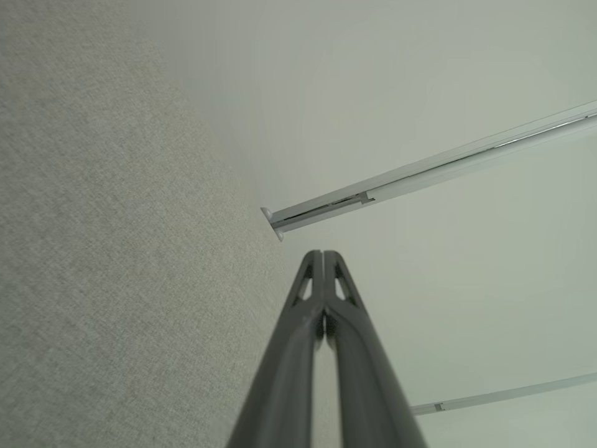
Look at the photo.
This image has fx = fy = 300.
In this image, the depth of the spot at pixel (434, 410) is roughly 1.18 m.
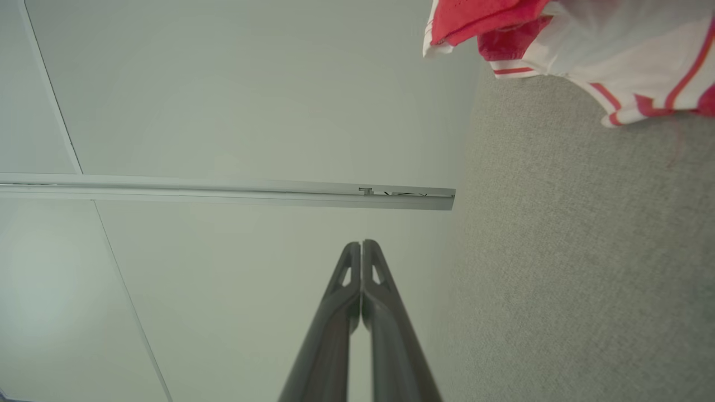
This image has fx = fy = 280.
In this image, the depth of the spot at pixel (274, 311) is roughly 0.92 m.
